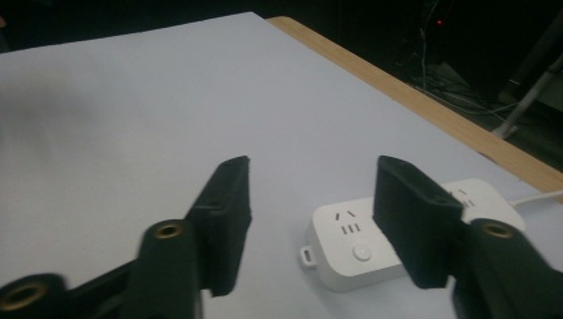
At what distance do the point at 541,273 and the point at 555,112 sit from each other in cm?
182.4

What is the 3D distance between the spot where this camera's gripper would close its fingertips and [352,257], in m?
0.14

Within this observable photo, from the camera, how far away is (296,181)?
320 millimetres

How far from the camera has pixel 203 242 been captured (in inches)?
2.70

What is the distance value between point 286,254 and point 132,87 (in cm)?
32.4

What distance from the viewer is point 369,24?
5.067 feet

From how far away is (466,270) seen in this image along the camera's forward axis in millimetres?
64

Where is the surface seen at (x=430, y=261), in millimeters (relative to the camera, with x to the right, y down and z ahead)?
(38, 26, 74)

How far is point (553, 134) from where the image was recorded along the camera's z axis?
1651 mm

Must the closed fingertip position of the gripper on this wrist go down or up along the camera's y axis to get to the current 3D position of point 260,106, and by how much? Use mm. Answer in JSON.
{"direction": "up", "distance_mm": 80}

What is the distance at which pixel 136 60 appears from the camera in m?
0.46

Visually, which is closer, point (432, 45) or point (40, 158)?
point (40, 158)

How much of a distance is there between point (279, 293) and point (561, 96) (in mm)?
1720

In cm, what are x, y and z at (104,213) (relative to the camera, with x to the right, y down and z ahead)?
(-16.5, 5.1, 26.8)

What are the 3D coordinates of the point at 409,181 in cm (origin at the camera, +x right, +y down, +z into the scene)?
(3.6, 0.6, 8.1)

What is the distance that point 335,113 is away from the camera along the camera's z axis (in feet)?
1.35

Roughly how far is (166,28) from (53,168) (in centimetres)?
36.1

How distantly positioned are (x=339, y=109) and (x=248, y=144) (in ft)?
0.49

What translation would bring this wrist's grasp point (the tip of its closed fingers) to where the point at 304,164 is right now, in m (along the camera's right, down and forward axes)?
(0.019, -0.001, 0.227)

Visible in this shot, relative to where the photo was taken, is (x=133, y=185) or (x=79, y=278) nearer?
(x=79, y=278)

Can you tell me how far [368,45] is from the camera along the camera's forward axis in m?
1.61

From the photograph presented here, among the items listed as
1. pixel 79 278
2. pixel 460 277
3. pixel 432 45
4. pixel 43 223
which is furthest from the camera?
pixel 432 45

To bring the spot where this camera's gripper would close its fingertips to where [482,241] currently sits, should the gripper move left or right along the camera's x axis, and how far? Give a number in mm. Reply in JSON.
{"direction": "right", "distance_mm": 35}

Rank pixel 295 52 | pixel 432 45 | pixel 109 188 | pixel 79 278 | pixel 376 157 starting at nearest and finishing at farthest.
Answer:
1. pixel 79 278
2. pixel 109 188
3. pixel 376 157
4. pixel 295 52
5. pixel 432 45

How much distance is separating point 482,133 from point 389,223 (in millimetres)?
460

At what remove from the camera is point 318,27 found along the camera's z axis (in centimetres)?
142.6

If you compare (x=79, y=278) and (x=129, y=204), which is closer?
(x=79, y=278)
